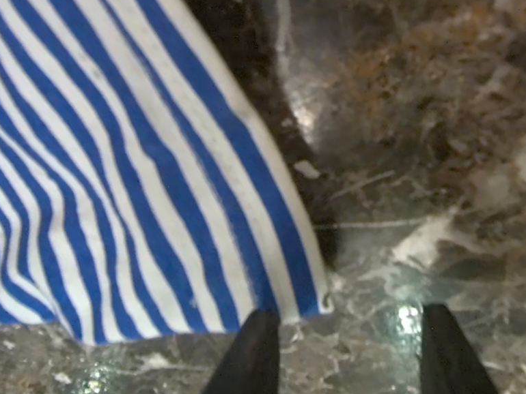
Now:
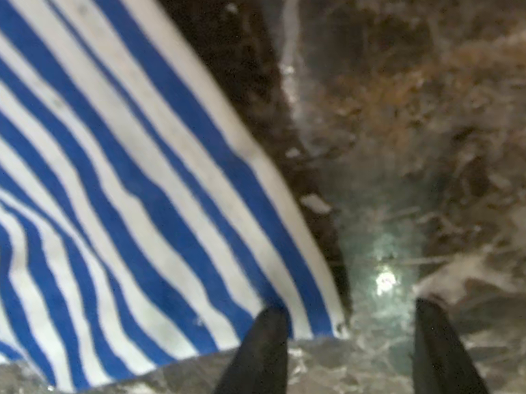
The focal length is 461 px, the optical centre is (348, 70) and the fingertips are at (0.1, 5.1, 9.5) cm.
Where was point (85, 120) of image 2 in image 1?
[116, 89]
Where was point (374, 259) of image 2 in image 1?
[357, 222]
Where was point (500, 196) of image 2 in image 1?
[460, 160]
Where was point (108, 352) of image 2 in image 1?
[123, 308]
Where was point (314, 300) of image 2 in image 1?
[301, 270]
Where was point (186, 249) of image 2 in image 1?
[188, 212]
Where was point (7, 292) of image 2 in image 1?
[46, 250]
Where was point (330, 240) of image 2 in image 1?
[320, 204]
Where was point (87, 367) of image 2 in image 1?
[107, 322]
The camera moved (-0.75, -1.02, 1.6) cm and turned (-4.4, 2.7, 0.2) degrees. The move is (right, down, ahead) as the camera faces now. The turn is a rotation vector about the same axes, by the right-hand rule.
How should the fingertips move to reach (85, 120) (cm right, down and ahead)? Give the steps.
Match in image 1: (116, 89)
Lens distortion: small
With the camera's turn undone = (116, 89) rotated by (4.4, -2.7, -0.2) degrees = (88, 54)
Shift in y = 54 - 120 = -66 px
Pixels from centre = 54 - 70 = -16 px
Depth = (focal length × move down - pixels from centre × move ahead) / shift = (461 × (-1.02) - (-16) × 1.6) / (-66) = (-470.22 - (-25.6)) / (-66) = -444.62 / (-66) = 6.7 cm
Right of the camera = (x - centre x) × depth / focal length = (85 - 348) × 6.7 / 461 = -3.8 cm
Down from the camera = (y - centre y) × depth / focal length = (120 - 70) × 6.7 / 461 = 0.7 cm
Offset = (right, down, depth) - fingertips = (-3.8, 0.7, 6.7) - (0.1, 5.1, 9.5) = (-3.9, -4.4, -2.8) cm
Between the fingers? no
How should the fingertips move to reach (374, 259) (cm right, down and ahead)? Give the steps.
Match in image 1: (357, 222)
Lens distortion: small
With the camera's turn undone = (357, 222) rotated by (4.4, -2.7, -0.2) degrees = (336, 184)
Shift in y = 184 - 259 = -75 px
Pixels from centre = 184 - 70 = 114 px
Depth = (focal length × move down - pixels from centre × move ahead) / shift = (461 × (-1.02) - 114 × 1.6) / (-75) = (-470.22 - 182.4) / (-75) = -652.62 / (-75) = 8.7 cm
Right of the camera ≈ 0.5 cm
Down from the camera ≈ 3.3 cm
Offset = (right, down, depth) - fingertips = (0.5, 3.3, 8.7) - (0.1, 5.1, 9.5) = (0.4, -1.8, -0.8) cm
Between the fingers? no
